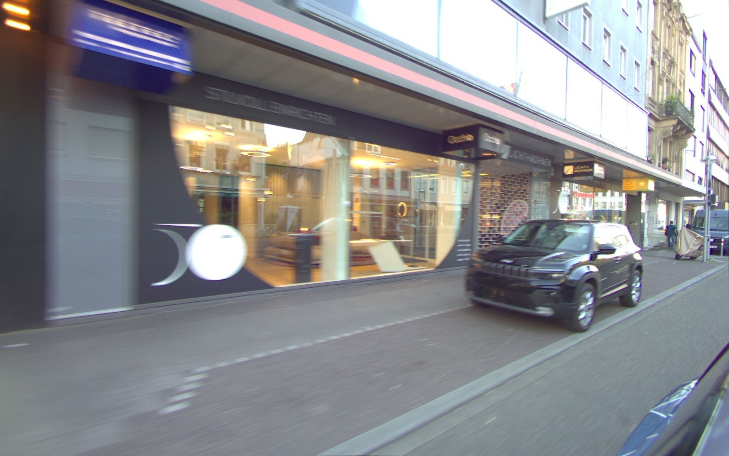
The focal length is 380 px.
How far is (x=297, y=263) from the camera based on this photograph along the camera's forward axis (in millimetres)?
7510

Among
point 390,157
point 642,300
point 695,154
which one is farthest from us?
point 695,154

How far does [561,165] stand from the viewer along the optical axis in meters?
14.0

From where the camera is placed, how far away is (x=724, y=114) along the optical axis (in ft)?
137

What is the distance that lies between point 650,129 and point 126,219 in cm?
2666

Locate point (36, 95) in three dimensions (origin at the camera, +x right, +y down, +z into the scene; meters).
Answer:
(-3.88, -1.48, 4.53)

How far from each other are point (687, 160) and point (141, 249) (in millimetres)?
37435

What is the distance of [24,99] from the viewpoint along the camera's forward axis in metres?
4.43

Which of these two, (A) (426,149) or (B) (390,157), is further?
(B) (390,157)

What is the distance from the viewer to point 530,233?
7.35 m

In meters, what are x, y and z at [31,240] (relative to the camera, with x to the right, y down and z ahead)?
(-3.92, 0.19, 4.50)

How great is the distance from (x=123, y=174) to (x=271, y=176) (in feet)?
23.5

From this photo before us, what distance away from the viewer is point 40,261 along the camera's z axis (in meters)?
4.53

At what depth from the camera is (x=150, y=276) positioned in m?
5.31

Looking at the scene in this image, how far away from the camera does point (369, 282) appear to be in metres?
8.03

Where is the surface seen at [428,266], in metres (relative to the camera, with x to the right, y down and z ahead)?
(2.00, 1.19, 10.89)

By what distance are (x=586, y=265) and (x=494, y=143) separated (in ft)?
12.6

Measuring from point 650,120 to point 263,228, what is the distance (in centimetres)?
1961

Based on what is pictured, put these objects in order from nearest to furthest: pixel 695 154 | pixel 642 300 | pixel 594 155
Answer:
pixel 642 300
pixel 594 155
pixel 695 154

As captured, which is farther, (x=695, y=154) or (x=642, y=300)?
(x=695, y=154)

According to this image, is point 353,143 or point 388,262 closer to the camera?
point 353,143

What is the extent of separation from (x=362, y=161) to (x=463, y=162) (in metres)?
2.99

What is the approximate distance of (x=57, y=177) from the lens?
15.1 ft
